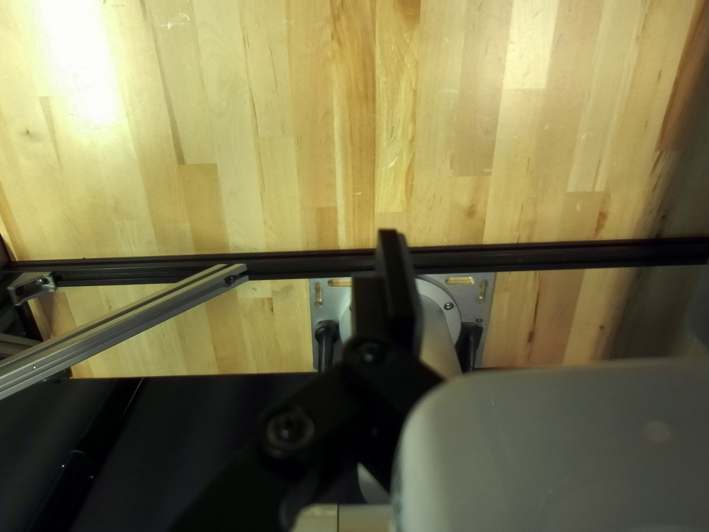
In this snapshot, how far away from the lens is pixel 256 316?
551 mm

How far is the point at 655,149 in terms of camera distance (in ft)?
1.54

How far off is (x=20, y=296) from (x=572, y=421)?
1.741ft

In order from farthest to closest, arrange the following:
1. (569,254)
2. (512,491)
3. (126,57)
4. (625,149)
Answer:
(569,254), (625,149), (126,57), (512,491)

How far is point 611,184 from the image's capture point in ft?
1.60

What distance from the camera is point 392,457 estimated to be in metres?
0.11

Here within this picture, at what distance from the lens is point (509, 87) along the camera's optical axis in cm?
43.9

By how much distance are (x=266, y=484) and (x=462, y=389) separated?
1.44 inches

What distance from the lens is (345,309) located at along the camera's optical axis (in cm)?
54.5

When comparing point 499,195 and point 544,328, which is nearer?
point 499,195

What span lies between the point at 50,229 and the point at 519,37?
0.46m

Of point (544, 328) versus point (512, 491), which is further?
point (544, 328)

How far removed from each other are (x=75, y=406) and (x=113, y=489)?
0.535 ft

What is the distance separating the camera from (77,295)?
52.8 cm

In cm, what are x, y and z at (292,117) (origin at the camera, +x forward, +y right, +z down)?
(44.6, -5.4, -12.7)

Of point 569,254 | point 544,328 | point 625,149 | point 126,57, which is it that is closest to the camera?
point 126,57

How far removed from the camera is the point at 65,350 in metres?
0.38

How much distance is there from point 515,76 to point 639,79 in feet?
0.34

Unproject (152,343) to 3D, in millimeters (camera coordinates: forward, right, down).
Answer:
(566, -222, 85)

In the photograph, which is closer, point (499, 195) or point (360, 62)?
point (360, 62)

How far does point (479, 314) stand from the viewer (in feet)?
1.82

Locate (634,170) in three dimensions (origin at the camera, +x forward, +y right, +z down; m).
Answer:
(0.480, 0.252, -0.086)

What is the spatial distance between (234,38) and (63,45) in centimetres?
13.8
